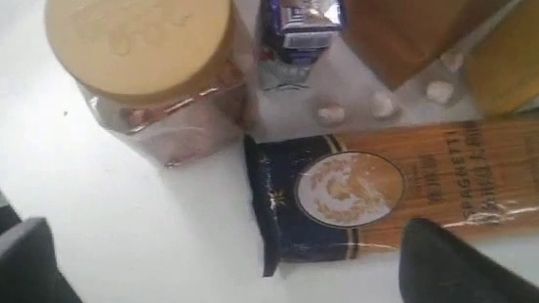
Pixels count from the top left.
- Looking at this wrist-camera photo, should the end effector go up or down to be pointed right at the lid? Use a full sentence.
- Per the wrist feed, pointing the jaws at the lid needs a move up.
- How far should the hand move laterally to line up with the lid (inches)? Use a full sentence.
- The side offset from the fingertips to the lid works out to 1.5 inches to the left.
